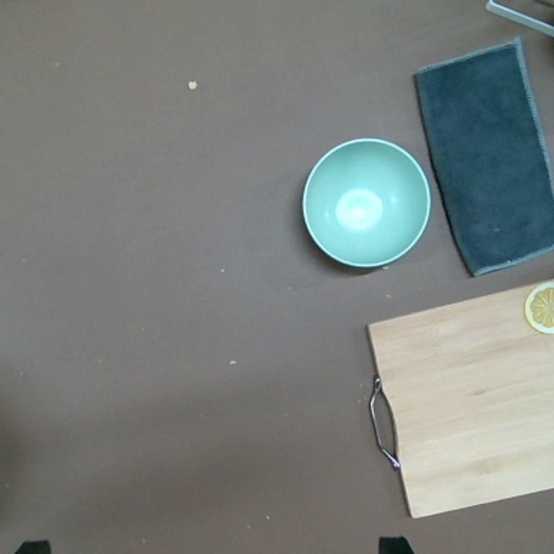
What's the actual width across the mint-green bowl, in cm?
13.2 cm.
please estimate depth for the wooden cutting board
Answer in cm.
63.7 cm.
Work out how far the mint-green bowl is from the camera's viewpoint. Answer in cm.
61.8 cm.
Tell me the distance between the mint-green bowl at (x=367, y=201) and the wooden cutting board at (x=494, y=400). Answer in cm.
27.1 cm.
